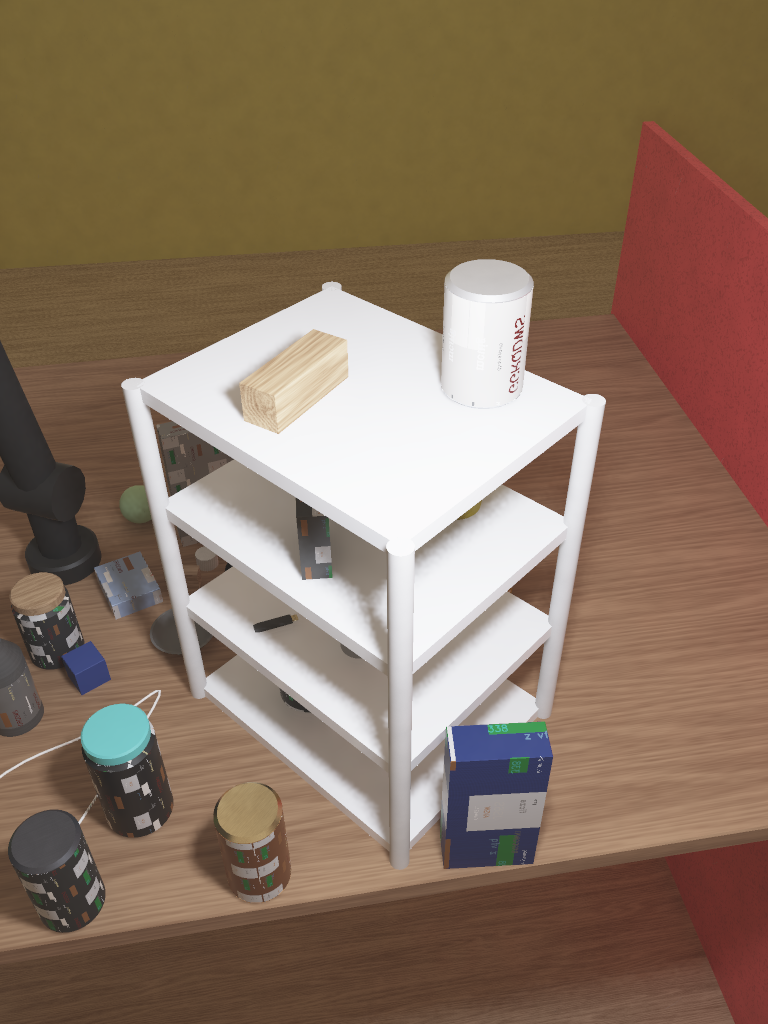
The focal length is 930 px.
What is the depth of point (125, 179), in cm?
383.4
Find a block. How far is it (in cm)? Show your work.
Position in the image: (294, 381)
Edge pixels: (244, 420), (343, 339)
Span in the image = sqrt((343 - 244)^2 + (420 - 339)^2) = 128 px
Actual span: about 11.7 cm
Distance from the camera = focal length * actual span / span in the image = 930 * 11.7 / 128 = 85.0 cm
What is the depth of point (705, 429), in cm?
152.8
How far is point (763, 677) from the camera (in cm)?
115.5
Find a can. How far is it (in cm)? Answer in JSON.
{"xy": [57, 870], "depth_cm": 84.8}
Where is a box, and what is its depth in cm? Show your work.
Position in the image: (493, 793)
Edge pixels: (442, 795), (545, 795)
Span in the image = 545 - 442 = 103 px
Actual span: about 9.8 cm
Distance from the camera = focal length * actual span / span in the image = 930 * 9.8 / 103 = 88.5 cm
